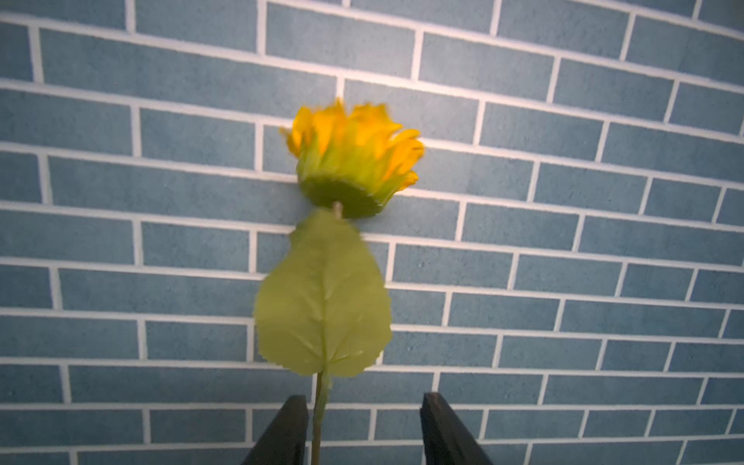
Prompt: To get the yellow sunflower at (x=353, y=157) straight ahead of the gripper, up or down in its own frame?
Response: up

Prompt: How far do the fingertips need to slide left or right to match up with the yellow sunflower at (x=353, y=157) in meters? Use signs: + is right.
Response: -0.006

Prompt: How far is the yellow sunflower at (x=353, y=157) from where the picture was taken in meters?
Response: 0.149

